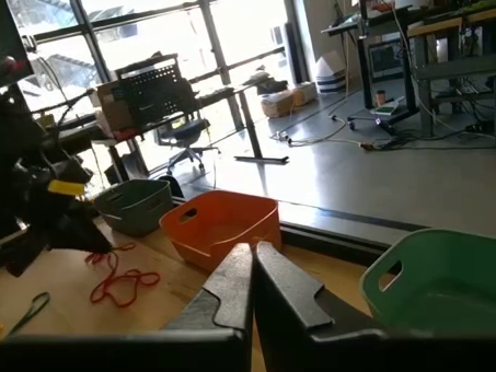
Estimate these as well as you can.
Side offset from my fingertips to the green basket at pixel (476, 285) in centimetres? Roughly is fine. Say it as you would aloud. right by nineteen centimetres
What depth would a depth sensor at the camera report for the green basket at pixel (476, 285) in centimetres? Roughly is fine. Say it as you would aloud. twenty-seven centimetres
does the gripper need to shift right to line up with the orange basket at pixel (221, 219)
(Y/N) N
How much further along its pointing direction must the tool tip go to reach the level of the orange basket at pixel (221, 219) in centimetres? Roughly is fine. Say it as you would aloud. thirty-eight centimetres
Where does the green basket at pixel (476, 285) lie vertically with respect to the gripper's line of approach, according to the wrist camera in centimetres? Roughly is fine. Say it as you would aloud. down by ten centimetres
